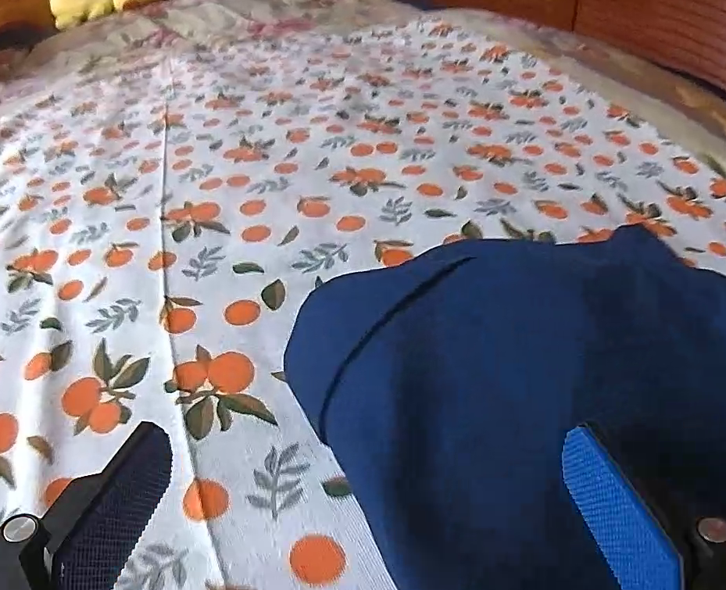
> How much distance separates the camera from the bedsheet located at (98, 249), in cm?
It's roughly 32.1 cm from the lens.
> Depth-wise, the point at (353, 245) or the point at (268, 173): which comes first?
The point at (353, 245) is nearer.
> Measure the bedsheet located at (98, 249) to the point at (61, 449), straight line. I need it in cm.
17.6 cm
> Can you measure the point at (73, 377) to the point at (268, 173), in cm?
Estimated: 24.2 cm.
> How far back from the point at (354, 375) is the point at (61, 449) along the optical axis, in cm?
It's 3.4 cm deeper.
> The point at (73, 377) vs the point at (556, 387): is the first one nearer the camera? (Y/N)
N.
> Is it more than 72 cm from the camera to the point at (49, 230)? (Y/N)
N.
